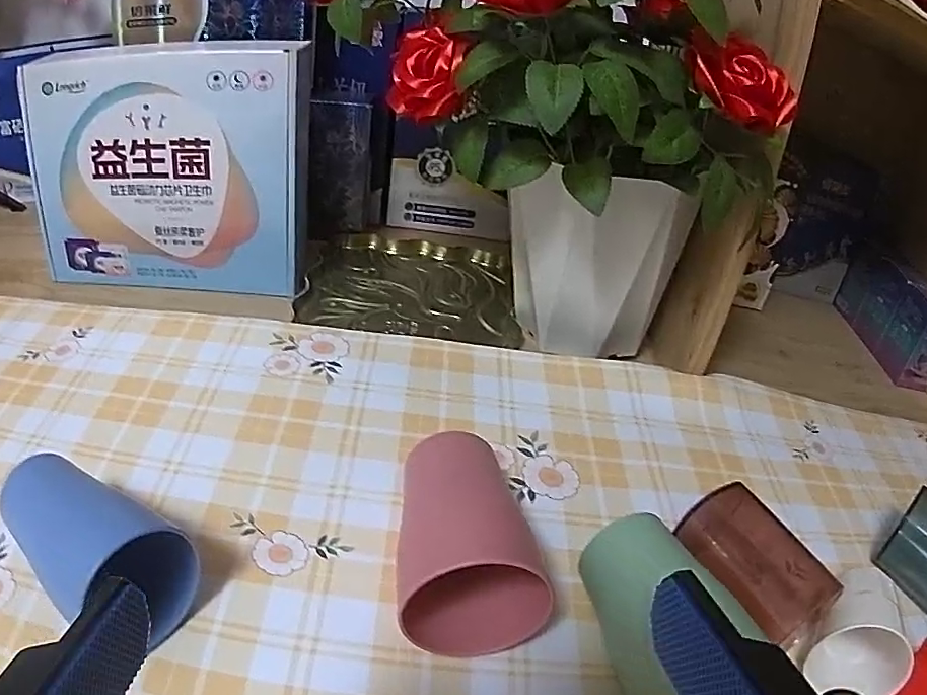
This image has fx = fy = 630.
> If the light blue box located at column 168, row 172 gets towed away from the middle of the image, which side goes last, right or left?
right
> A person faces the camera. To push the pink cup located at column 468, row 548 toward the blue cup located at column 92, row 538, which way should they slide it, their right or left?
right
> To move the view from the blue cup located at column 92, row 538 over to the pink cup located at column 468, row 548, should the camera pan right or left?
right
